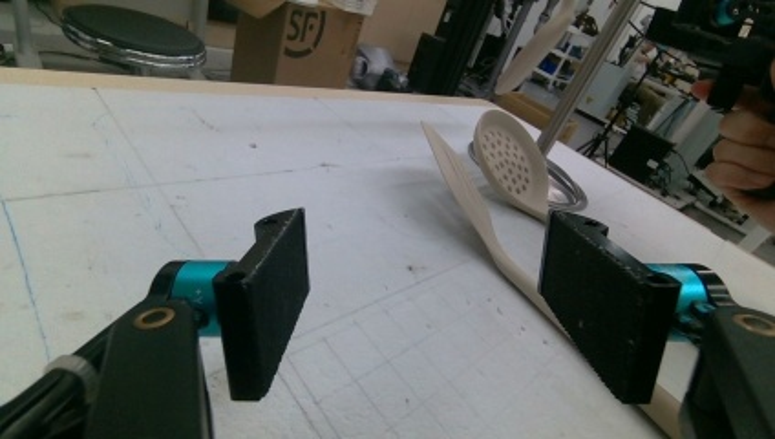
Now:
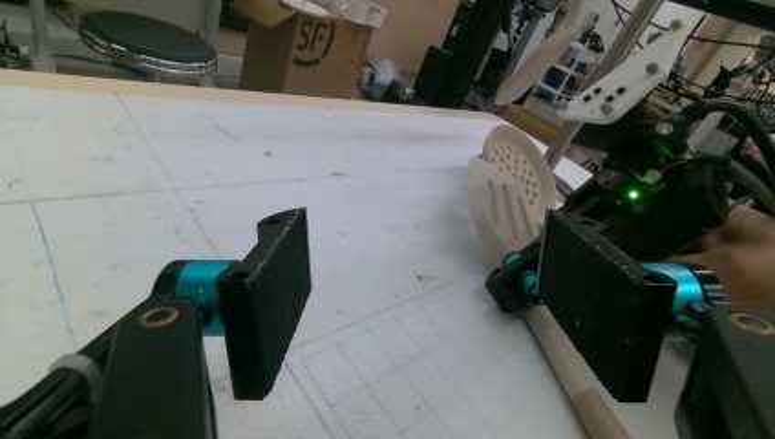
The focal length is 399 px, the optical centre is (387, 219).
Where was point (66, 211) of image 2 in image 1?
[40, 210]
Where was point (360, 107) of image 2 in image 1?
[351, 96]
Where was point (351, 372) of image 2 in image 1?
[339, 367]
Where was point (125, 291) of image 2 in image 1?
[101, 291]
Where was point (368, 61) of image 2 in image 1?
[360, 50]
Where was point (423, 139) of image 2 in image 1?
[414, 127]
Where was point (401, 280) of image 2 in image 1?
[390, 271]
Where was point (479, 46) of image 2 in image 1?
[472, 32]
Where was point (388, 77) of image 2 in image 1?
[381, 66]
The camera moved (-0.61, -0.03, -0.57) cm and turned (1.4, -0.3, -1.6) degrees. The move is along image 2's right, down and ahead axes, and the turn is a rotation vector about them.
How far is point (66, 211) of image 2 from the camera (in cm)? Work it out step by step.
Match in image 1: (40, 210)
Lens distortion: small
Without the rotation = (40, 210) rotated by (-1.4, 0.3, 1.6) degrees = (44, 210)
Parallax in x = 44 − 66 = -22 px
Pixels from centre = 44 − 387 = -343 px
Depth = (focal length × move right − pixels from centre × move ahead) / parallax = (399 × (-0.61) − (-343) × (-0.57)) / (-22) = (-243.39 − 195.51) / (-22) = -438.9 / (-22) = 19.9 cm
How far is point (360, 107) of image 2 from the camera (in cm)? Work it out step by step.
Match in image 1: (351, 96)
Lens distortion: small
Without the rotation = (351, 96) rotated by (-1.4, 0.3, 1.6) degrees = (357, 106)
Parallax in x = 357 − 360 = -3 px, too small to triangulate
Estimated depth ≈ 48.2 cm
